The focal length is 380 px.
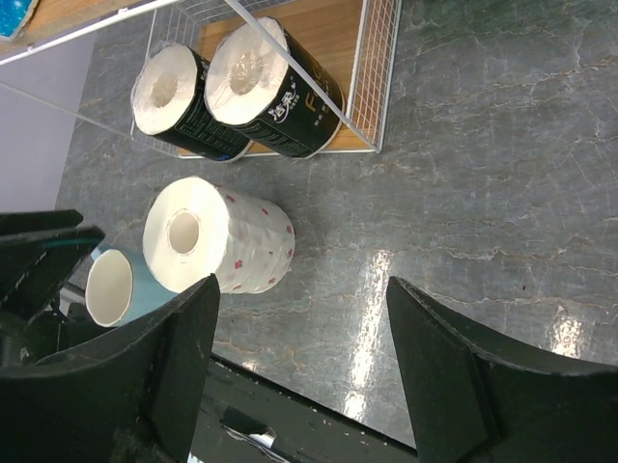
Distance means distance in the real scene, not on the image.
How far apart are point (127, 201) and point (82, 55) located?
0.389 m

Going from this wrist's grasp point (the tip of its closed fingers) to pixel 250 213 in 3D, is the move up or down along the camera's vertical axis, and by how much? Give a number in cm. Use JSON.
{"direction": "up", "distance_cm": 3.8}

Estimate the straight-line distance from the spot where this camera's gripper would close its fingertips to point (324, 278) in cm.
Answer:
25.3

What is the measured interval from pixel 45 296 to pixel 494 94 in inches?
15.90

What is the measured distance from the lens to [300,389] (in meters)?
0.396

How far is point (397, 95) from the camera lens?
387 millimetres

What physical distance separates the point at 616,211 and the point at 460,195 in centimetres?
11.4

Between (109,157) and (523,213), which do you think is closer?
(523,213)

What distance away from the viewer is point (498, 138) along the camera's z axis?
1.089ft

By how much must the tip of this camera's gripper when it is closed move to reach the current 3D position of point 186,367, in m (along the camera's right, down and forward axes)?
(-0.033, 0.018, -0.040)

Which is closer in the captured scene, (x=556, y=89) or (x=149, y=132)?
(x=556, y=89)

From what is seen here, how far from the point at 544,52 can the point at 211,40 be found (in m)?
0.411

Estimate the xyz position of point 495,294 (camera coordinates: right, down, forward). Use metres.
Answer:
(0.159, 0.053, 0.317)

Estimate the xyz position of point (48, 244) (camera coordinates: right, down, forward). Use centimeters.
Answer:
(-18.6, 0.9, 26.8)

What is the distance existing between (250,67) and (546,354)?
0.324 m

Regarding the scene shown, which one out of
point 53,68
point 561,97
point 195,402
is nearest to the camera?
point 195,402

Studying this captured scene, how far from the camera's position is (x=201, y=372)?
0.124m

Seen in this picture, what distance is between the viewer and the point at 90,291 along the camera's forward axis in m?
0.419

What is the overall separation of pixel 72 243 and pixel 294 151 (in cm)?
21.7

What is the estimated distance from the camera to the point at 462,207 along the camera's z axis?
340mm

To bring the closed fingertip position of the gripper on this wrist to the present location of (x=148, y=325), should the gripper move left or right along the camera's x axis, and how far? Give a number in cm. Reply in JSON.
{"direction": "left", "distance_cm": 3.8}

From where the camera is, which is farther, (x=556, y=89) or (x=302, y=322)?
(x=302, y=322)

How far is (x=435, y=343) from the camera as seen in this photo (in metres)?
0.094

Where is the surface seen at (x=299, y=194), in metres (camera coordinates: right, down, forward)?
(-0.008, -0.043, 0.429)

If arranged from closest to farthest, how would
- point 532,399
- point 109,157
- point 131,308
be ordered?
point 532,399, point 131,308, point 109,157

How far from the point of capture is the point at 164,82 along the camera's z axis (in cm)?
39.1

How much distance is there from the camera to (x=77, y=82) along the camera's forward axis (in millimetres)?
750
